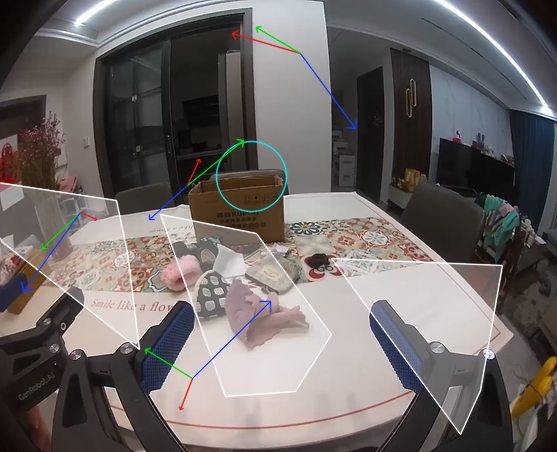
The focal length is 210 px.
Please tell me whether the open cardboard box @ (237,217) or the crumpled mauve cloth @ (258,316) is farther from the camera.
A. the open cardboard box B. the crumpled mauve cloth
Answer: A.
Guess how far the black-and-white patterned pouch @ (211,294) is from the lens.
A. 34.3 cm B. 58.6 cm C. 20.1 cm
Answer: A.
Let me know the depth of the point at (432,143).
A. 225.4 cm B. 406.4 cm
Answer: A.
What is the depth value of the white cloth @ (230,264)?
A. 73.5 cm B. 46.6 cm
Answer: B.
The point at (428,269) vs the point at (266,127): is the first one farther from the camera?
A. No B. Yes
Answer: A.
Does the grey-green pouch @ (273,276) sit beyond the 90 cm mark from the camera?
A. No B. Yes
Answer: A.
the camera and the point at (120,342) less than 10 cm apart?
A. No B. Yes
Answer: A.
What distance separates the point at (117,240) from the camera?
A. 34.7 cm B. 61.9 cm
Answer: B.
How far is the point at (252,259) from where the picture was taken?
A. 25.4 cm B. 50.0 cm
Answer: B.
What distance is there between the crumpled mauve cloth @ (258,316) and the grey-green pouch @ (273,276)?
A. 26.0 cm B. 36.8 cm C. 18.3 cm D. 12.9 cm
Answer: D.
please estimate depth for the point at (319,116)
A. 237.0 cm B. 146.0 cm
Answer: B.
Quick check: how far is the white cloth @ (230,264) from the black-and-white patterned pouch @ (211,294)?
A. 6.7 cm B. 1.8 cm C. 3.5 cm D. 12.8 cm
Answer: D.
